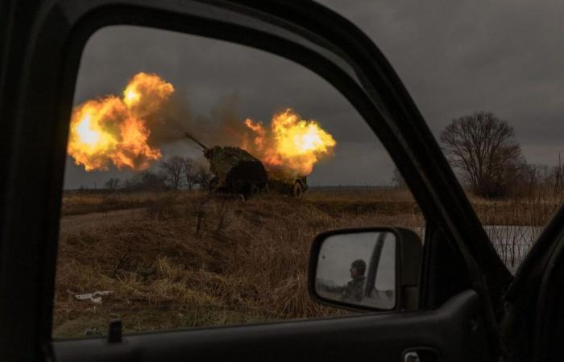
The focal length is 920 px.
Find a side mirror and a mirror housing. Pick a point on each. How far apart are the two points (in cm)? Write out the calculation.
Side mirror: pixel (367, 269), depth ~ 193.7 cm
Mirror housing: pixel (400, 262), depth ~ 188.5 cm
Gap across the image ~ 6.5 cm
Depth gap = 193.7 - 188.5 = 5.2 cm
Total distance = sqrt(gap across the image**2 + depth gap**2) = sqrt(6.5**2 + 5.2**2) = 8.3 cm
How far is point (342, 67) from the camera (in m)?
1.826
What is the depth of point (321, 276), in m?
1.979
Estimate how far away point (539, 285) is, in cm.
200.8
